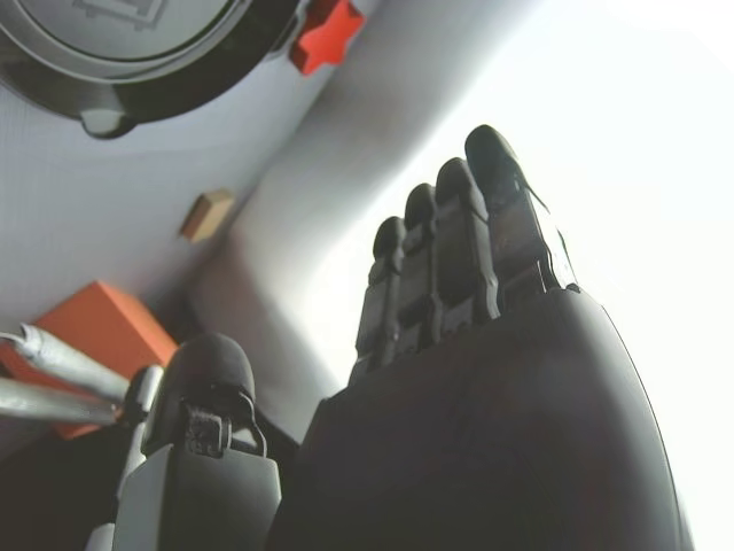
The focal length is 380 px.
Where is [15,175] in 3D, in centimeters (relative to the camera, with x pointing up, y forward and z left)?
(6.5, 20.4, 20.9)

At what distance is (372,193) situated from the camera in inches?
15.88

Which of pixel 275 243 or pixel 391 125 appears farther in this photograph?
pixel 275 243

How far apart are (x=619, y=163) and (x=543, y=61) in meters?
0.110

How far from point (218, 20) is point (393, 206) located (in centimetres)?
22.5

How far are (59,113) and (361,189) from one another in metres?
0.266

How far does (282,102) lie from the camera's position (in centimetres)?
33.1

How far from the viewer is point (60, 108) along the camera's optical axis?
0.552ft

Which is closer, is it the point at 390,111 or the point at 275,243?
the point at 390,111

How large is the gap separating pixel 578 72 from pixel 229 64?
269 mm

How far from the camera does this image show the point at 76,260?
304 mm

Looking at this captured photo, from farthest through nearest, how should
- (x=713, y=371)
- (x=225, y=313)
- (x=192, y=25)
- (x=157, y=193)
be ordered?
(x=225, y=313) → (x=713, y=371) → (x=157, y=193) → (x=192, y=25)

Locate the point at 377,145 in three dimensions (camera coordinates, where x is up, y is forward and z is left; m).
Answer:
(0.149, 0.380, 0.015)

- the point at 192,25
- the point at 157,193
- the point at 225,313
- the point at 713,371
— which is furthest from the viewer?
the point at 225,313

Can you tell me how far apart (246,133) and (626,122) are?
0.324 metres

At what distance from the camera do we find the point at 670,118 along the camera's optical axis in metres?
0.301

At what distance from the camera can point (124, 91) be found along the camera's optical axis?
19.7 centimetres

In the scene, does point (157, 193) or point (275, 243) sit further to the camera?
point (275, 243)

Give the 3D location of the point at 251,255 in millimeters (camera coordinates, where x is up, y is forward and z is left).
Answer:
(47, 473, 176)

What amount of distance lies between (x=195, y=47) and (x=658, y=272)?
41.3 cm

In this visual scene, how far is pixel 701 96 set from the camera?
285mm

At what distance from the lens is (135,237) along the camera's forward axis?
0.340 meters

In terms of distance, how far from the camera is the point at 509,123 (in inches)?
13.53
